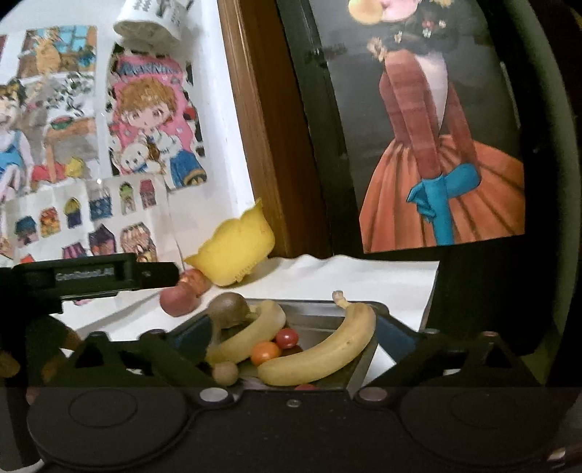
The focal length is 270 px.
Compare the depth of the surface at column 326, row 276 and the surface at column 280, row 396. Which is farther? surface at column 326, row 276
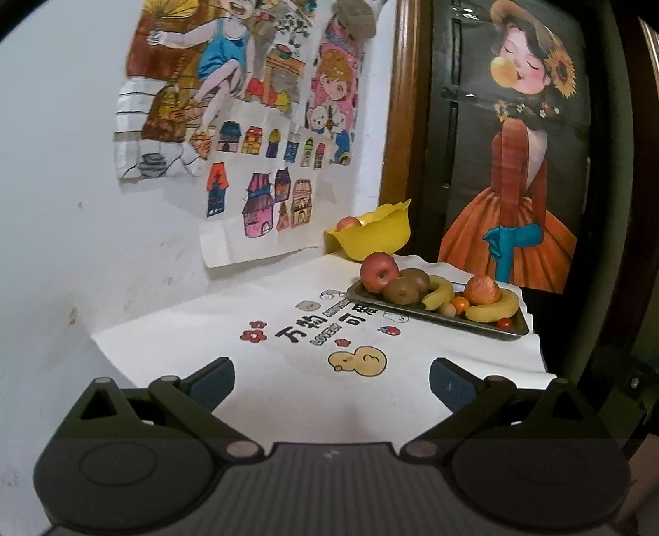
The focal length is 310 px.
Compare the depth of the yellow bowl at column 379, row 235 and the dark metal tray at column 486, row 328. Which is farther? yellow bowl
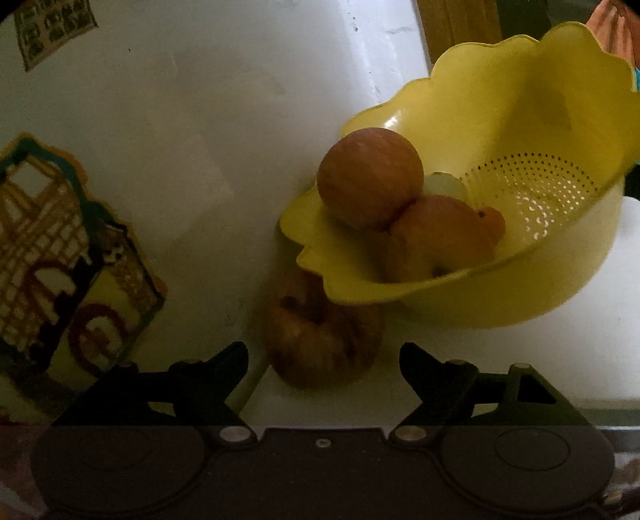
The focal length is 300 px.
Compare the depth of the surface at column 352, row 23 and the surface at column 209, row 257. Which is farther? surface at column 352, row 23
